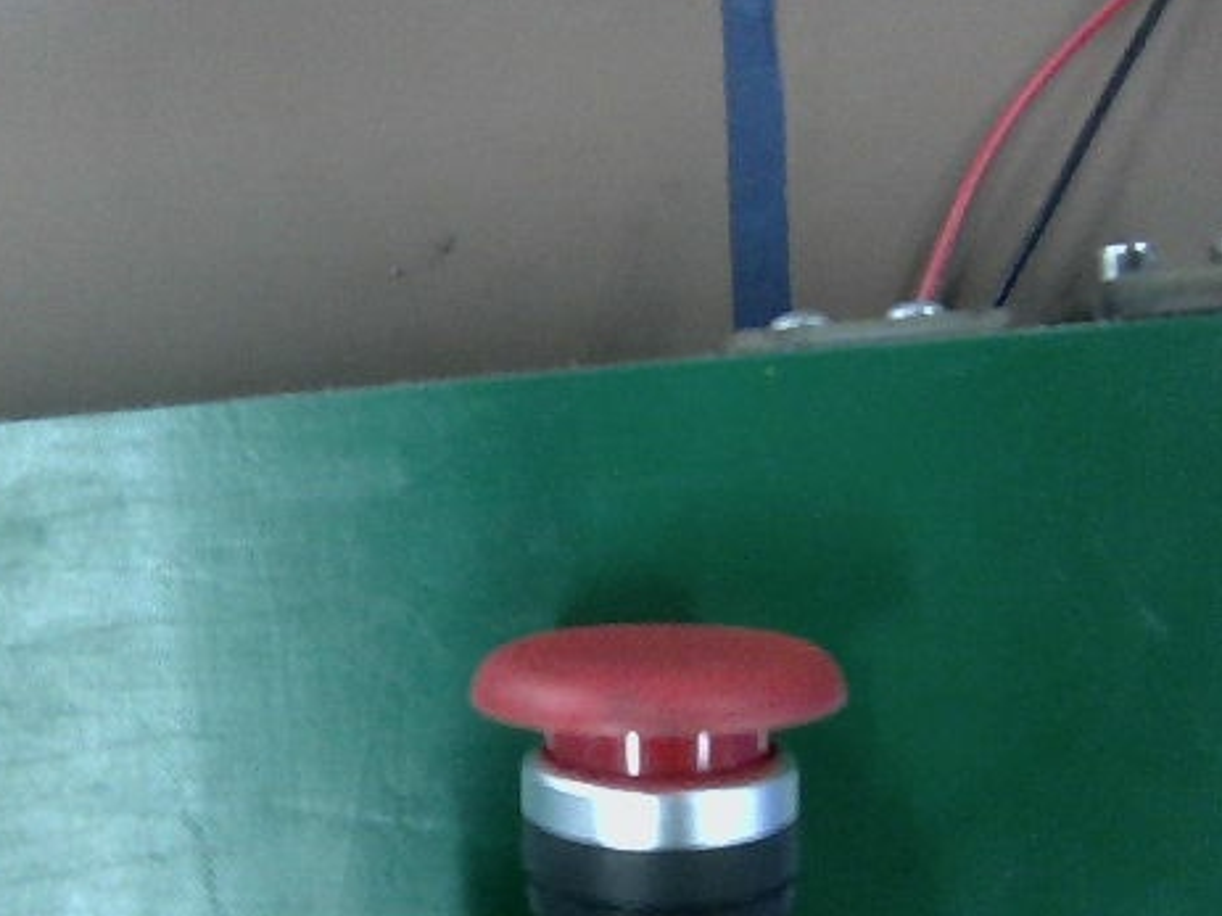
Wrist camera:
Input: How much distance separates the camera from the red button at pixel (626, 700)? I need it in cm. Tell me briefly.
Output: The depth is 13.4 centimetres.
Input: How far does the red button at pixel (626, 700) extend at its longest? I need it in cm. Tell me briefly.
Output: Best guess, 4.2 centimetres.
